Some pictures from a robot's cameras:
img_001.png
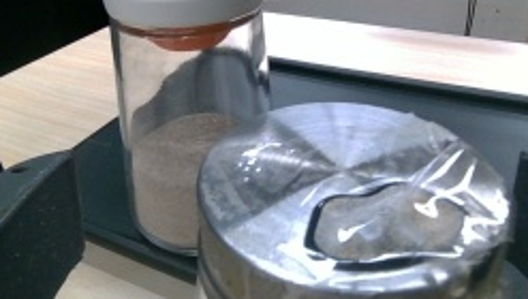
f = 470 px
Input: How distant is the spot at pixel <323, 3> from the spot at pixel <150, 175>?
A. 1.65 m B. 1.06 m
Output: A
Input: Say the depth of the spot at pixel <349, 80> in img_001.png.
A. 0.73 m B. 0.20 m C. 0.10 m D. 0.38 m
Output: D
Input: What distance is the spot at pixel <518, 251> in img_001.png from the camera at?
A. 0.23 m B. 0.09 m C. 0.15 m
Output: B
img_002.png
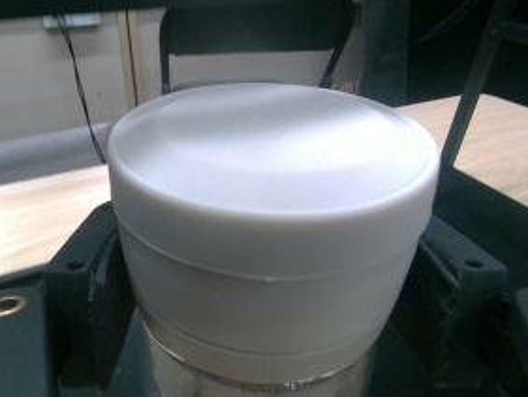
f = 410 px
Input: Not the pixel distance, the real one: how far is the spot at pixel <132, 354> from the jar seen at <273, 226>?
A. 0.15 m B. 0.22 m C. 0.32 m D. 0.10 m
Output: B
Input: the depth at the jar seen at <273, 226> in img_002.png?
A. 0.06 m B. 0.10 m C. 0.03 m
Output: A
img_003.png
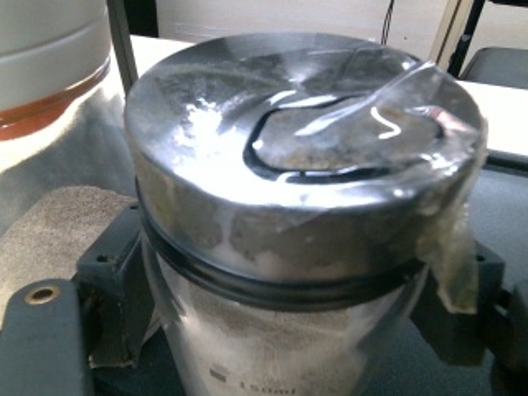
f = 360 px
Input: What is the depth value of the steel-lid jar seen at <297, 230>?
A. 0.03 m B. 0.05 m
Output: B
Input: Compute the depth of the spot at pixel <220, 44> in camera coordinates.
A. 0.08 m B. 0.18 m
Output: A
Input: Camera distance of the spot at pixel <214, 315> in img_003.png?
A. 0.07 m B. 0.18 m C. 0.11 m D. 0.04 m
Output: A
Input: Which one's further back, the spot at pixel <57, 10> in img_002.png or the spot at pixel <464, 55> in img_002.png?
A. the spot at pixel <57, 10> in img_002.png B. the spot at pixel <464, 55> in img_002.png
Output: B
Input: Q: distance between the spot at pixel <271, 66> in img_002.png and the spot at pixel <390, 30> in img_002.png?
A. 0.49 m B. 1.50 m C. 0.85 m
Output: A
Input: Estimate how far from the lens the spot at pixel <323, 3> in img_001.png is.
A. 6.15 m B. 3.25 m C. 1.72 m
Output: C
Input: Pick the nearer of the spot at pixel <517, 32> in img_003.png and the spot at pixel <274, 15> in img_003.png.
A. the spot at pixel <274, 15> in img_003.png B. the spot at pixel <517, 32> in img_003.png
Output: B
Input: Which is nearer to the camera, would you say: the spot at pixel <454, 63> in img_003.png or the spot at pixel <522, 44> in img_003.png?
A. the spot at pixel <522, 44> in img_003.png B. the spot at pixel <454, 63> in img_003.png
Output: B
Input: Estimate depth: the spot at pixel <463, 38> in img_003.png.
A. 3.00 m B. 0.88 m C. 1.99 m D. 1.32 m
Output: B
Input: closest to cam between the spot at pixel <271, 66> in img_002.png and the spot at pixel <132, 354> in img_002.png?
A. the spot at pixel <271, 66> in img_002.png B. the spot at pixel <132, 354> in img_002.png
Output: B
